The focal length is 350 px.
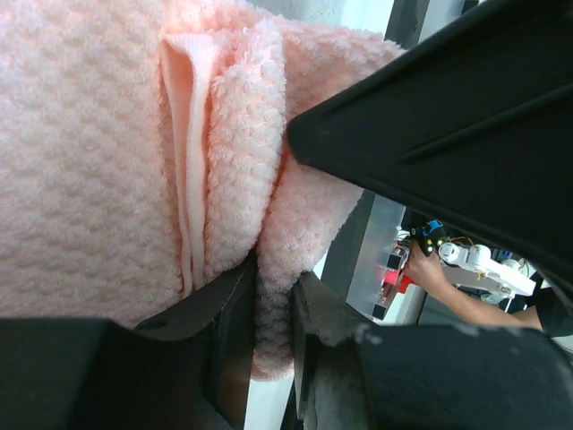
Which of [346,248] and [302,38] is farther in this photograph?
[346,248]

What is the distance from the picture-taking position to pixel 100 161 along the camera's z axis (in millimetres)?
83

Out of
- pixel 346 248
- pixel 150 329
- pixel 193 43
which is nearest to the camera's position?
pixel 150 329

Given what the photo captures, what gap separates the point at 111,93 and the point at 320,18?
0.394ft

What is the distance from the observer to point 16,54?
62 millimetres

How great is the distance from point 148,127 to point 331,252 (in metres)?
0.23

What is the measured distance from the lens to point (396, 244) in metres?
0.83

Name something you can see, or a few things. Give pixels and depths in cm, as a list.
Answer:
- pink towel [90,178]: 8.2 cm

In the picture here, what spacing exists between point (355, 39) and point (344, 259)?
27.6 centimetres

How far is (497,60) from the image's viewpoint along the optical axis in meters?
0.08

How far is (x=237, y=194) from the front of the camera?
0.358ft

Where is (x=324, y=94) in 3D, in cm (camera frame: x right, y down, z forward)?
(1.3, -3.9, 11.1)

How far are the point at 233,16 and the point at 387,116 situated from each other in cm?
5.6

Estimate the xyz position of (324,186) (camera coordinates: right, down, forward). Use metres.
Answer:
(0.013, -0.011, 0.115)

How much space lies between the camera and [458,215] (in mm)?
88

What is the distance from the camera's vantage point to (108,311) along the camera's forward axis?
0.10m

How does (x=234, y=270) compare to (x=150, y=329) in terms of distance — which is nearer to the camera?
(x=150, y=329)

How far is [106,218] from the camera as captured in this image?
89 millimetres
